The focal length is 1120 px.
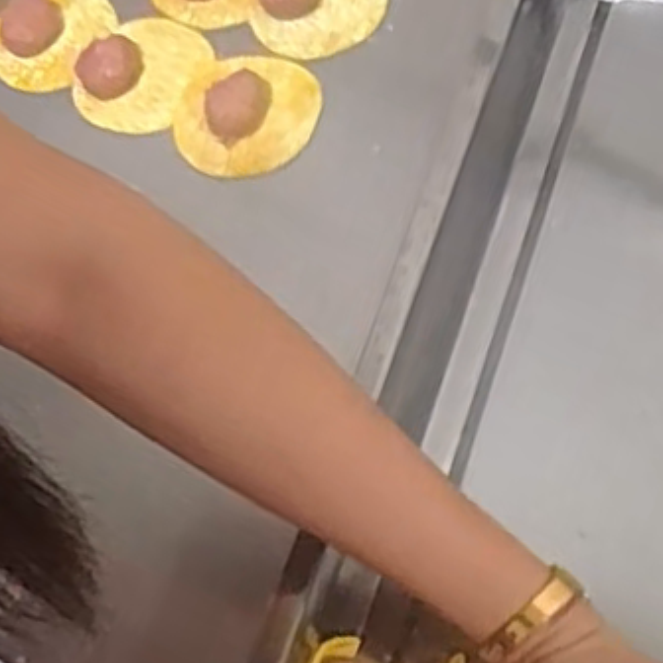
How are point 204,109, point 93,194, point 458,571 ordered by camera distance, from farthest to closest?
point 204,109, point 458,571, point 93,194

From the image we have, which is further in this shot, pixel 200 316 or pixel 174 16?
pixel 174 16

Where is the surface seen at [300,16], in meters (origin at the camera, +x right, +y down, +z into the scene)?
(-0.019, -0.185, 0.665)

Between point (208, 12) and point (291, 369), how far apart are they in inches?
14.34

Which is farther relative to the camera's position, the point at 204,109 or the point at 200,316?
the point at 204,109

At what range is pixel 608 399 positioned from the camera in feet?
1.75

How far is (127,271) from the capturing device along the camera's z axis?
0.37 metres

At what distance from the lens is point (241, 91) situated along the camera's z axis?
62.6 cm

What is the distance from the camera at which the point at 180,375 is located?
0.38 meters

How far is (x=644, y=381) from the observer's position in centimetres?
53.0

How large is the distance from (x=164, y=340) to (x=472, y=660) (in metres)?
0.20

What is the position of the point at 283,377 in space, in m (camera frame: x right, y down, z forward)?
(-0.017, 0.016, 0.387)

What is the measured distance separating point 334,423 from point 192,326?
0.06 meters

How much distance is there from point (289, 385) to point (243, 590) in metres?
0.31

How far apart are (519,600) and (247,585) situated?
28.2 cm

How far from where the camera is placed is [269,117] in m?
0.64

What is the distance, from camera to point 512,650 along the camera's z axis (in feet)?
1.34

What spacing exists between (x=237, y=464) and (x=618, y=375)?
0.713 ft

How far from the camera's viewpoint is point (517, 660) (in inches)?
15.94

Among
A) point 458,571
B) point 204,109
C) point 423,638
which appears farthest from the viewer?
point 204,109

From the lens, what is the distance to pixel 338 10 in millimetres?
666

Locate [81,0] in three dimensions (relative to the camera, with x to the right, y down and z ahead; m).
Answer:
(-0.156, -0.206, 0.698)

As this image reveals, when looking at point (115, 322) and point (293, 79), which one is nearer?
point (115, 322)
